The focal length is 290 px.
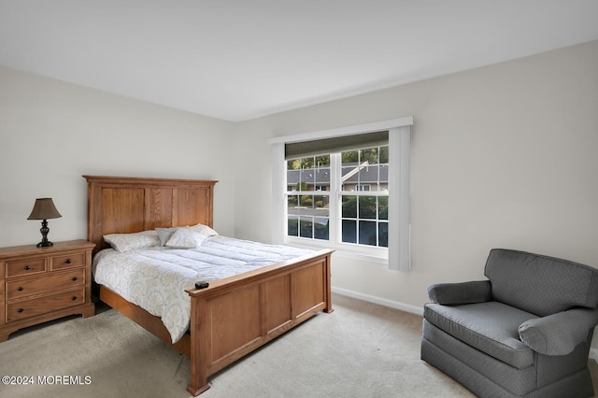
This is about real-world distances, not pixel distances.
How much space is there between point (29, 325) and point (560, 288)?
14.5 feet

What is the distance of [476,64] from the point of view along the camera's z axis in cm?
280

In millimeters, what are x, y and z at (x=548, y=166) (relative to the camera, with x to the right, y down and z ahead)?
(2125, -275, 2516)

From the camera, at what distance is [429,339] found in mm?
2258

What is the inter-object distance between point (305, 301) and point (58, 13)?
3015mm

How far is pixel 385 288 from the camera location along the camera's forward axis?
11.3ft

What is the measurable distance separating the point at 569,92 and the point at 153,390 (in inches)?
153

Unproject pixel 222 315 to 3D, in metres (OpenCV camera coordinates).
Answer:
(-0.56, 0.86, 2.17)

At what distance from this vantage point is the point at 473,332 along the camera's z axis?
192cm

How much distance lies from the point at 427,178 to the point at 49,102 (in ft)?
13.6

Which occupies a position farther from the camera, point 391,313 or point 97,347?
point 391,313

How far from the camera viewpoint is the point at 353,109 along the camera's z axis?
367 cm

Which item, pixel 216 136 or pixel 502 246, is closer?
pixel 502 246

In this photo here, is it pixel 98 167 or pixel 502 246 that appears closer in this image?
pixel 502 246

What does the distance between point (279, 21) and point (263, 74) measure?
0.97 metres

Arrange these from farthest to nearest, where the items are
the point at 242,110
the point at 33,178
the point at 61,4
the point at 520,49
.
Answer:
the point at 242,110, the point at 33,178, the point at 520,49, the point at 61,4

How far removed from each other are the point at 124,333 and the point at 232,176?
2.89 meters

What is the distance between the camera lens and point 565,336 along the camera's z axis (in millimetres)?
1679

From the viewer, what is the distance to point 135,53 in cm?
259

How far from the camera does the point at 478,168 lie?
285cm

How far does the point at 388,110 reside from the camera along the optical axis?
3395 millimetres

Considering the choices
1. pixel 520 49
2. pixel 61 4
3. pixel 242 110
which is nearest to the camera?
pixel 61 4

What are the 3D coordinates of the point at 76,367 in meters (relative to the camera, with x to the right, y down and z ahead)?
(-1.69, 1.28, 2.23)
